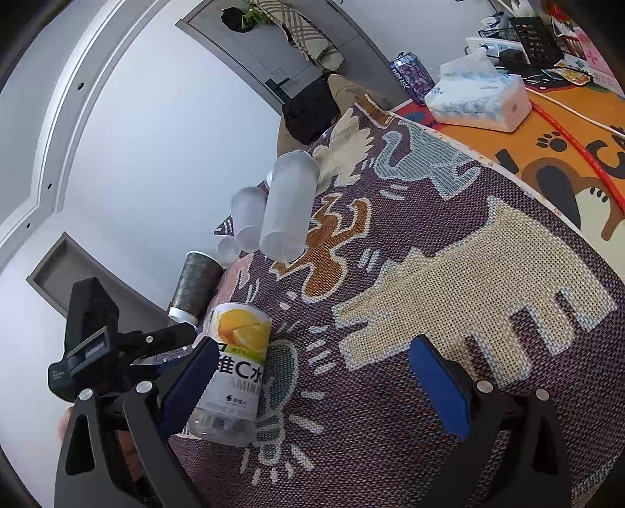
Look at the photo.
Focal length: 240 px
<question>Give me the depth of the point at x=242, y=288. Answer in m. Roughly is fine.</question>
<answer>~0.38 meters</answer>
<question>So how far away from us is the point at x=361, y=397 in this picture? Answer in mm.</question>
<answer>~144 millimeters</answer>
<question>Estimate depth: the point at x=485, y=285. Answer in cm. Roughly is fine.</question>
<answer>~13 centimeters</answer>
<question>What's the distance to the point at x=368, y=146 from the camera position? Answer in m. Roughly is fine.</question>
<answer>~0.39 meters</answer>
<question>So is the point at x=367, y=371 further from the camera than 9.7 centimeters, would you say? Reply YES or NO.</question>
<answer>YES</answer>
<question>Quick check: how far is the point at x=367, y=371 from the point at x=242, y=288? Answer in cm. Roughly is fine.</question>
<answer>~27 centimeters</answer>
